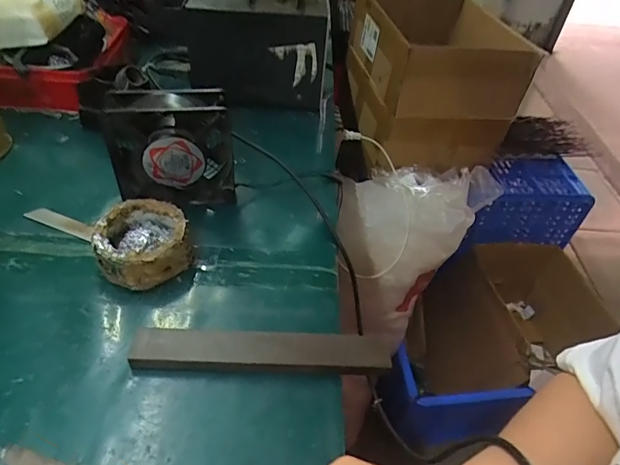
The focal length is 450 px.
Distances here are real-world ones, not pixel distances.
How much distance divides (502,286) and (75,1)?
1.14 meters

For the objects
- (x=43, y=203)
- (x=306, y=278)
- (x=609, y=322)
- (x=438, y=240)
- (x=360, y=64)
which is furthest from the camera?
(x=609, y=322)

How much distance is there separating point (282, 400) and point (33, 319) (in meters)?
0.22

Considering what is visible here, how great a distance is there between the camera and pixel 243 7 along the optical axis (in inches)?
22.54

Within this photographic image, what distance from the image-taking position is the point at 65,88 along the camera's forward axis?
0.59 m

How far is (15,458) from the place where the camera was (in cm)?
16.9

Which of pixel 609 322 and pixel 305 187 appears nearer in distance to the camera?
pixel 305 187

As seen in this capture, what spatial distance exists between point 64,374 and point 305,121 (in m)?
0.45

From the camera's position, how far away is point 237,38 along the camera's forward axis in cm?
55.4

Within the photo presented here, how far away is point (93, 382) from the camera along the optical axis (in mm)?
350

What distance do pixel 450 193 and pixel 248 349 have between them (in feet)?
1.94

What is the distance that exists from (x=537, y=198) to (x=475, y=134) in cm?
27.4

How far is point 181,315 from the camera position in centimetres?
41.0

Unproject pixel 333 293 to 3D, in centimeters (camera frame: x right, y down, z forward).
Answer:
(2.2, 5.8, 42.8)

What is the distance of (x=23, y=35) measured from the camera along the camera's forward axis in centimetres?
57.0

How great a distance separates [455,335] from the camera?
3.548 feet

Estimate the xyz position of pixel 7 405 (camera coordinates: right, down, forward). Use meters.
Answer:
(-0.223, 0.128, 0.332)

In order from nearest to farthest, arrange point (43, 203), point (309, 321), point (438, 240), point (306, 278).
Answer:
point (309, 321) < point (306, 278) < point (43, 203) < point (438, 240)

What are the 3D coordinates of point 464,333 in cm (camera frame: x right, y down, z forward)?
(36.9, 24.1, 107.4)

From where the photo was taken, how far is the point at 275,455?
0.32 meters

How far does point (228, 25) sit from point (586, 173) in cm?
204.9

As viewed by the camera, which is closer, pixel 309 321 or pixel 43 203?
pixel 309 321

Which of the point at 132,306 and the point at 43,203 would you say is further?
the point at 43,203
